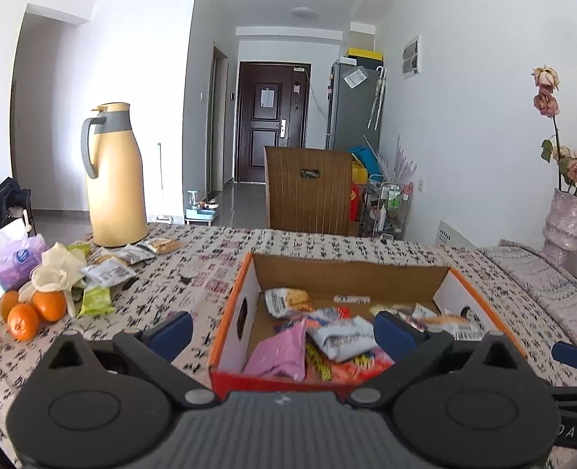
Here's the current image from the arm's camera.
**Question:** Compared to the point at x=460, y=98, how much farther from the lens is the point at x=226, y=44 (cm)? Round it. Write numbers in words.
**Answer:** Two hundred ten centimetres

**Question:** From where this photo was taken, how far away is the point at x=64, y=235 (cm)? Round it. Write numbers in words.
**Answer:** Two hundred twenty-four centimetres

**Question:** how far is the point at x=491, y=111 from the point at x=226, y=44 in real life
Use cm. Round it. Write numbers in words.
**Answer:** Three hundred sixty-eight centimetres

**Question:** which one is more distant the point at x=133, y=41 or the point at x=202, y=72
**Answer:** The point at x=202, y=72

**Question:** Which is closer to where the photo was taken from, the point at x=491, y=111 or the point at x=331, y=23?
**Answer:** The point at x=491, y=111

